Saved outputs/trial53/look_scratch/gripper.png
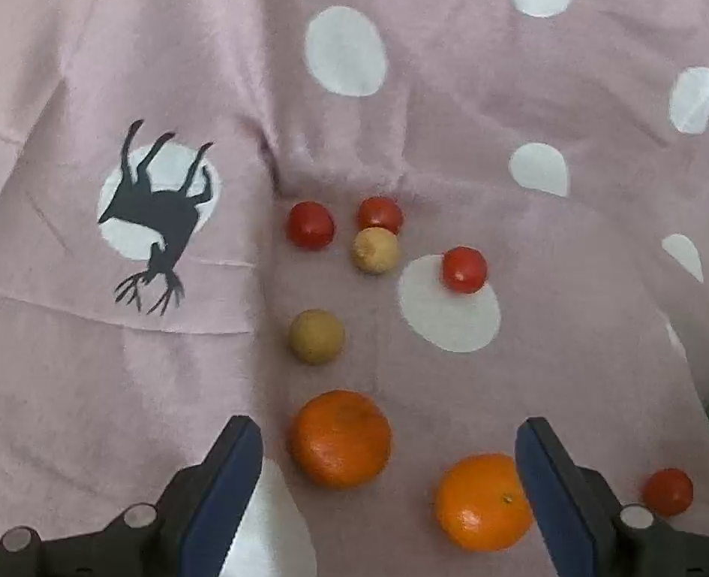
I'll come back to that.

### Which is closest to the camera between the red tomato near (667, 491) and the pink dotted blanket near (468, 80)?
the red tomato

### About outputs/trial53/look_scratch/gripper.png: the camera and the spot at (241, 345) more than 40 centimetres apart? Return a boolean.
false

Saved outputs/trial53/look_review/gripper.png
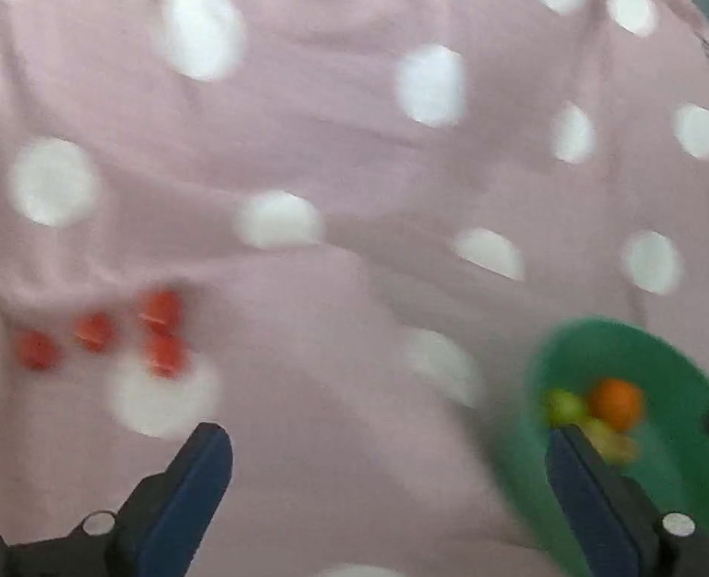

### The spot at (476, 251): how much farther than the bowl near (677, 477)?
approximately 17.2 centimetres

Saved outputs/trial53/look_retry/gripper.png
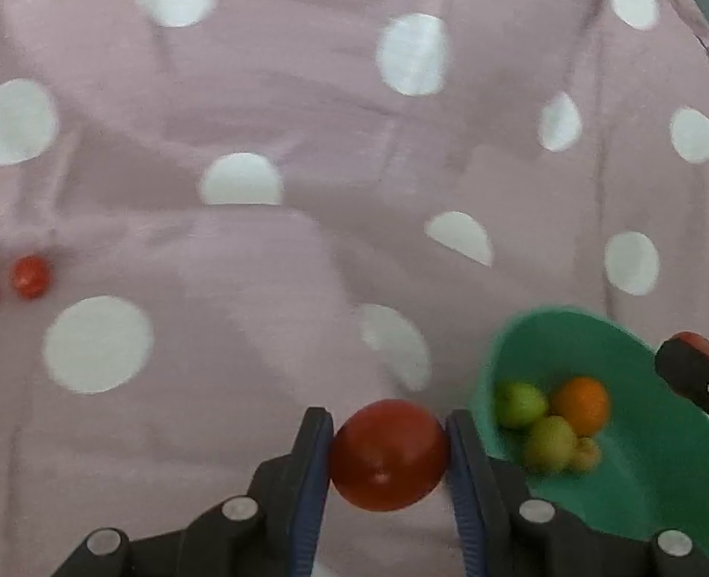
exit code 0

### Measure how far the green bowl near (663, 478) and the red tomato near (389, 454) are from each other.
approximately 27.6 centimetres

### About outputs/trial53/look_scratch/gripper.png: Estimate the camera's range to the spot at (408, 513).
approximately 19.2 centimetres

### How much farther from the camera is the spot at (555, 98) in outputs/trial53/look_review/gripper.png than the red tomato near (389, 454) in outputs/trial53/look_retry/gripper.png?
31.0 centimetres

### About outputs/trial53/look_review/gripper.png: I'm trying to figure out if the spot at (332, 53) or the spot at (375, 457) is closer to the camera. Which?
the spot at (375, 457)

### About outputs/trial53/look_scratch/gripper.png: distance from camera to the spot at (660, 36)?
approximately 27.8 centimetres

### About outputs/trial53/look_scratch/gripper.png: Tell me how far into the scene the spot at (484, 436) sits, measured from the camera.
approximately 22.8 centimetres

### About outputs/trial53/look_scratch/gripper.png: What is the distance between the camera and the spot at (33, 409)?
approximately 16.8 centimetres

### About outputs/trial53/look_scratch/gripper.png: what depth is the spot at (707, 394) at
approximately 29.7 centimetres

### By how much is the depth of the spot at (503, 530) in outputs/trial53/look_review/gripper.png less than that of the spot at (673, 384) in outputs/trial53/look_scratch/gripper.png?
3.8 centimetres

